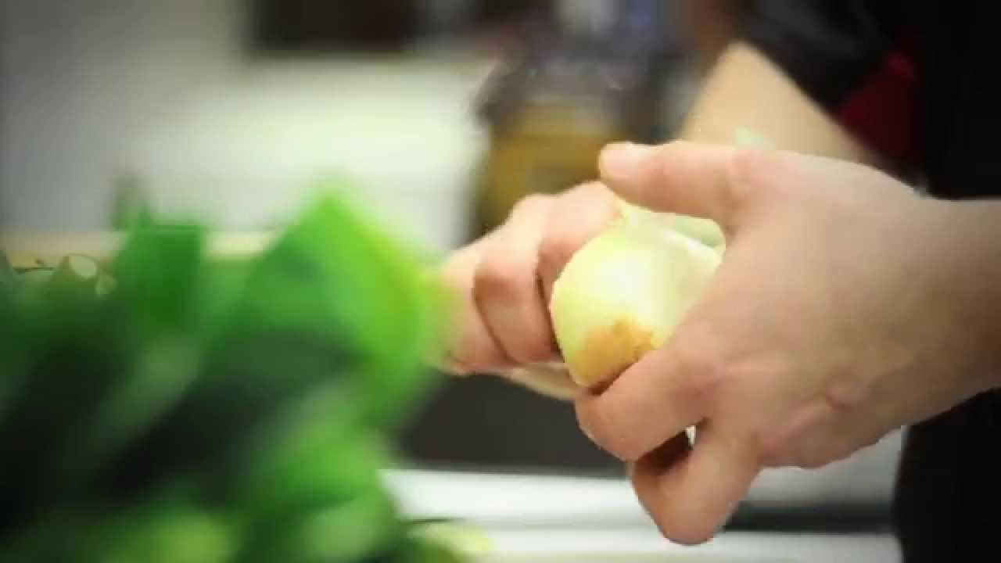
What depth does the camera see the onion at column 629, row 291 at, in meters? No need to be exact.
0.75
